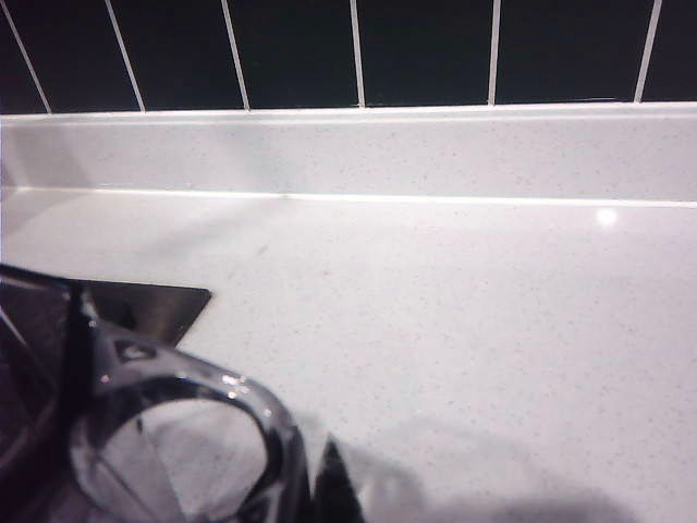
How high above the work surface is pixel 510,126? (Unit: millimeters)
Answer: 49 mm.
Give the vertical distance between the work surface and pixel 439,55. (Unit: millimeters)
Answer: 86 mm.
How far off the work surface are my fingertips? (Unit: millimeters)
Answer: 68 mm.
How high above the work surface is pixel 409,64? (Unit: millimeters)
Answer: 82 mm.
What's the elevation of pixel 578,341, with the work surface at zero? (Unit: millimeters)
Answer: 0 mm.
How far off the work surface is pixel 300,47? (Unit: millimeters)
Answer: 93 mm.
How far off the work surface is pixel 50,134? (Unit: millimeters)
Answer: 45 mm.
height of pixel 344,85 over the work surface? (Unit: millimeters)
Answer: 71 mm.
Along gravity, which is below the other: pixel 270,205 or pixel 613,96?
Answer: Pixel 270,205.
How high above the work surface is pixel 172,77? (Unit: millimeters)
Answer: 78 mm.
